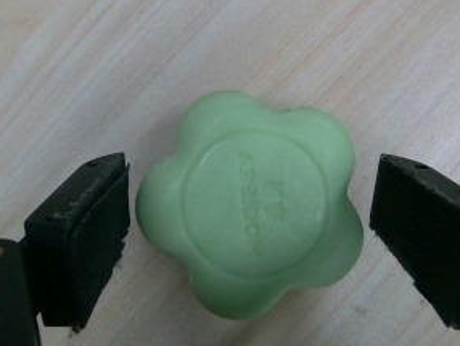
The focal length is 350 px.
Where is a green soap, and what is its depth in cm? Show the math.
Position in the image: (245, 210)
Edges: (235, 92), (259, 314)
Size in pixels = sqrt((259 - 235)^2 + (314 - 92)^2) = 223 px
True size: about 6.1 cm
Distance = focal length * true size / size in pixels = 350 * 6.1 / 223 = 9.6 cm
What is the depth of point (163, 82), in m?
0.130
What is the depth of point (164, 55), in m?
0.131
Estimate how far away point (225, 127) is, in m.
0.092
